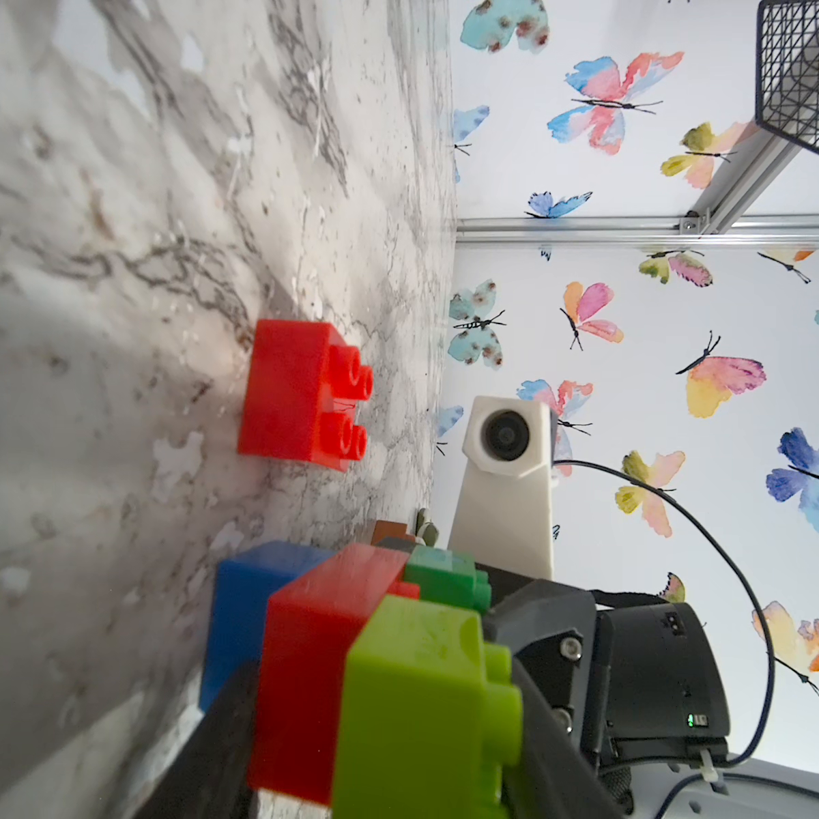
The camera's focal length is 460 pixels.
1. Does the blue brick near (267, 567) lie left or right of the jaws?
Left
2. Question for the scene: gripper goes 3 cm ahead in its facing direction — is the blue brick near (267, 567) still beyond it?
No
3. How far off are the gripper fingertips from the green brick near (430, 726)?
About 3.8 cm
